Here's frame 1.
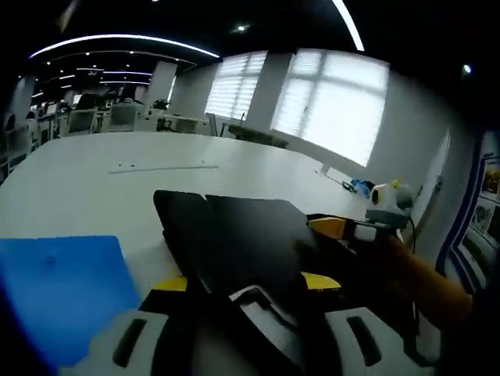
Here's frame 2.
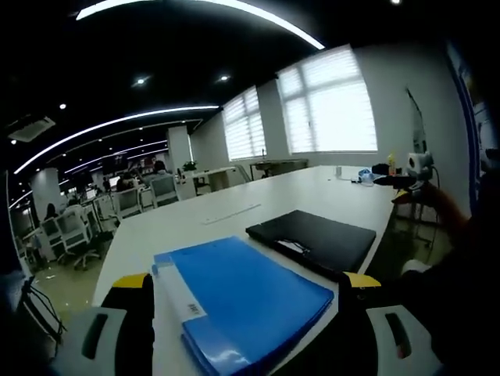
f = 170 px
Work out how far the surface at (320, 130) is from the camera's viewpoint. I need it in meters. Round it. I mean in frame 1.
2.1m
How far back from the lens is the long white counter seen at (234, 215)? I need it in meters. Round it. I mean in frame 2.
0.7m
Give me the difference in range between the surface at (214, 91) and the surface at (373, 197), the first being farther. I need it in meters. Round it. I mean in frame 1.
3.6m
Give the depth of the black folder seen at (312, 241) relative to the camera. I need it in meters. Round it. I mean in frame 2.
0.4m
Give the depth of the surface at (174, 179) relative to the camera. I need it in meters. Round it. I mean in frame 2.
2.6m
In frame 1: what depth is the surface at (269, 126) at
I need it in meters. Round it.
2.7m
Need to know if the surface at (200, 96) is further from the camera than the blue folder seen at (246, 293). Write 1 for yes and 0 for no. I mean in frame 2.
1
